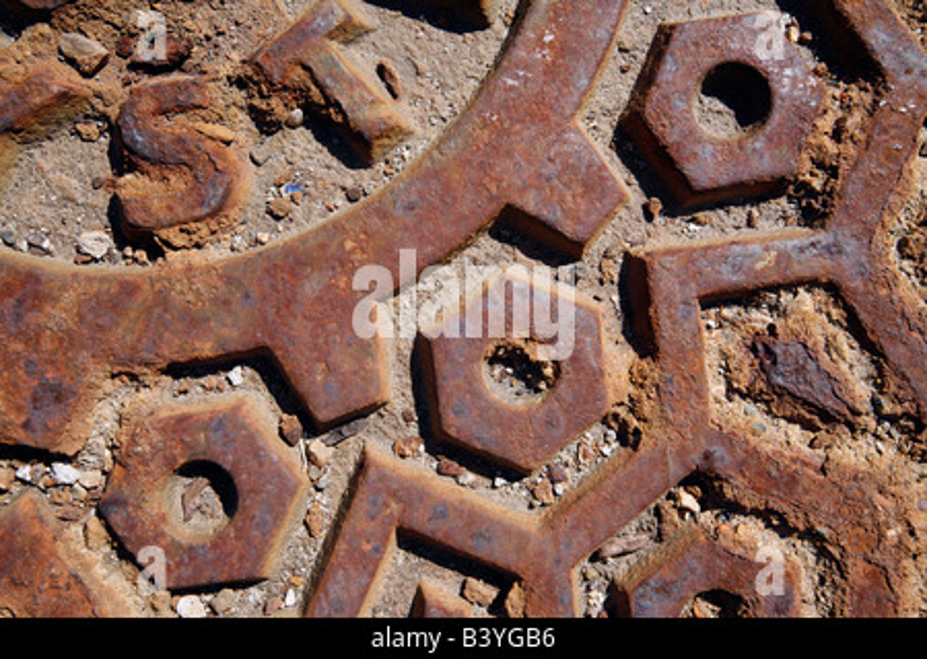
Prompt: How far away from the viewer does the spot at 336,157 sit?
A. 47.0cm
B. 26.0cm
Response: B. 26.0cm

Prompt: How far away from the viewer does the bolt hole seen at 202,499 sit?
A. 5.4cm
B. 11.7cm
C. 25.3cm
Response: C. 25.3cm

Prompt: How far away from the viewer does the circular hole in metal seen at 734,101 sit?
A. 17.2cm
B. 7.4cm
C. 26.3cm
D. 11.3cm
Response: C. 26.3cm

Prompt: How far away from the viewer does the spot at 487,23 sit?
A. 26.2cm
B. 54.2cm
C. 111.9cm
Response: A. 26.2cm

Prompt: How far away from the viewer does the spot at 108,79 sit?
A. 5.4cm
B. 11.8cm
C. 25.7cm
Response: C. 25.7cm

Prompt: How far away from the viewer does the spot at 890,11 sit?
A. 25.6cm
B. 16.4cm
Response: A. 25.6cm

